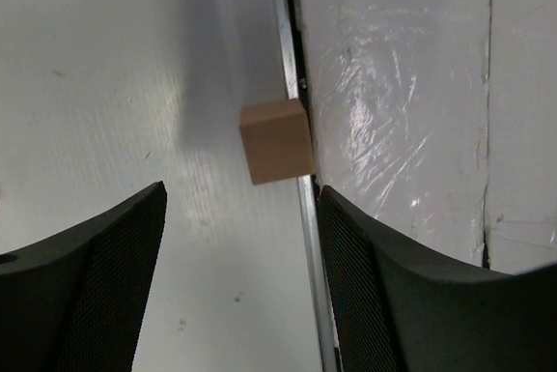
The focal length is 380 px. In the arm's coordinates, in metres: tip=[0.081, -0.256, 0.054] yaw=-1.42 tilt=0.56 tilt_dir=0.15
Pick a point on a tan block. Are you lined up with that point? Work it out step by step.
Tan block: pixel (276, 141)
Going straight down, the gripper lands at: (242, 169)
Error right in the image ~ 0.015 m
Error up in the image ~ 0.013 m
Image right, in the arm's axes = (cos(yaw), sin(yaw)) = (cos(-1.42), sin(-1.42)) = (0.150, -0.989)
Image up, in the arm's axes = (-sin(yaw), cos(yaw)) = (0.989, 0.150)
Move = error right * image right + error up * image up = 0.015 * (0.150, -0.989) + 0.013 * (0.989, 0.150) = (0.015, -0.013) m
Goal = tip + move = (0.081, -0.256) + (0.015, -0.013) = (0.096, -0.269) m
Distance to move = sqrt(0.015**2 + (-0.013)**2) = 0.01985 m
Lined up (within 0.02 m)? 0.01985 < 0.02, so yes
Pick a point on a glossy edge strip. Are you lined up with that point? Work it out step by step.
Glossy edge strip: pixel (382, 86)
Going straight down, the gripper lands at: (242, 169)
Error right in the image ~ 0.068 m
Error up in the image ~ 0.033 m
Image right, in the arm's axes = (cos(yaw), sin(yaw)) = (cos(-1.42), sin(-1.42)) = (0.150, -0.989)
Image up, in the arm's axes = (-sin(yaw), cos(yaw)) = (0.989, 0.150)
Move = error right * image right + error up * image up = 0.068 * (0.150, -0.989) + 0.033 * (0.989, 0.150) = (0.043, -0.062) m
Goal = tip + move = (0.081, -0.256) + (0.043, -0.062) = (0.124, -0.318) m
Distance to move = sqrt(0.043**2 + (-0.062)**2) = 0.075 m
Lined up (within 0.02 m)? 0.075 >= 0.02, so no
